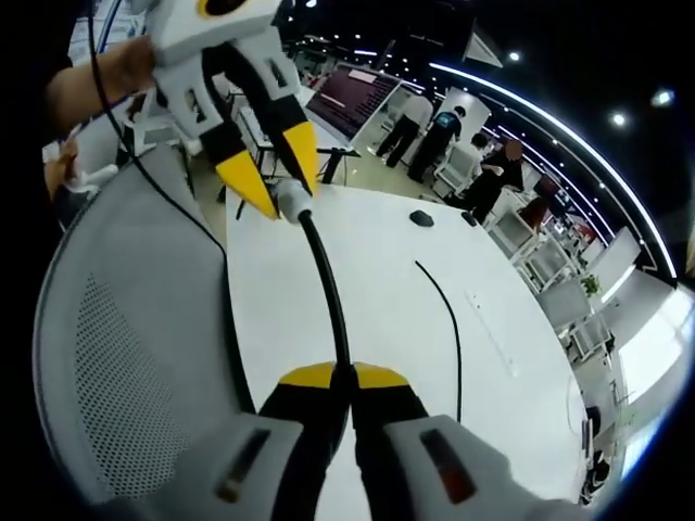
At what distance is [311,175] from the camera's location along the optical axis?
13.5cm

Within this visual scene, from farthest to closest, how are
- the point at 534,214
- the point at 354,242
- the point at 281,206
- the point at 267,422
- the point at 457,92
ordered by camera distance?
the point at 457,92
the point at 534,214
the point at 354,242
the point at 281,206
the point at 267,422

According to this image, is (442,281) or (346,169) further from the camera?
(346,169)

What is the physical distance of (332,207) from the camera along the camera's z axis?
0.605m

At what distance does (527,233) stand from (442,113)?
237.9cm

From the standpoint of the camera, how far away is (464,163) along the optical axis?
2.328 meters

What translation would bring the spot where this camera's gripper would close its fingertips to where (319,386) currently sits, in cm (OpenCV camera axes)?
(-1.5, -1.3, -4.5)

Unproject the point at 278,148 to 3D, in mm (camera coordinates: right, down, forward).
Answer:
(-44, -75, 132)

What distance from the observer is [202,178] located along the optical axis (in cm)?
165.6

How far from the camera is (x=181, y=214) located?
238 mm

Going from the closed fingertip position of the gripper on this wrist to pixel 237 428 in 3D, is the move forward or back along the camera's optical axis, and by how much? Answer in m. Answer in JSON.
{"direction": "back", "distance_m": 0.079}

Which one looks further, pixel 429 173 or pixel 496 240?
pixel 429 173

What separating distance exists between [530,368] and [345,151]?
84.1 cm

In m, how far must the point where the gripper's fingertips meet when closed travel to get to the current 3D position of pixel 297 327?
0.235

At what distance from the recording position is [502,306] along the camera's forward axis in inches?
24.64

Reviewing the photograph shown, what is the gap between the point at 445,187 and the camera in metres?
2.911

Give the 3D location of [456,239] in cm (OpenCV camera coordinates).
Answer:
(42.0, -9.0, 80.1)

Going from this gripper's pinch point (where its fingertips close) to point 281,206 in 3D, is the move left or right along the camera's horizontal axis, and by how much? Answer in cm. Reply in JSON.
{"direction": "left", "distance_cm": 4.2}

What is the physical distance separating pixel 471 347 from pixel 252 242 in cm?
53.2

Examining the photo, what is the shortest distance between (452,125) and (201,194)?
132.87 inches

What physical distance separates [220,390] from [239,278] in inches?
7.48

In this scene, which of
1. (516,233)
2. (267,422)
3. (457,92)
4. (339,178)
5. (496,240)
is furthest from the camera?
(457,92)

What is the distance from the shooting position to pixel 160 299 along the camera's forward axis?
17.1cm

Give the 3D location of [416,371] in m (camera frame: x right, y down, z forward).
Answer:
(0.125, 0.194, 0.362)

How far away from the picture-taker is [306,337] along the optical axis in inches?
13.29

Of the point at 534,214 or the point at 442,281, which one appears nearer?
the point at 442,281

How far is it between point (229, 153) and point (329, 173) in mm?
715
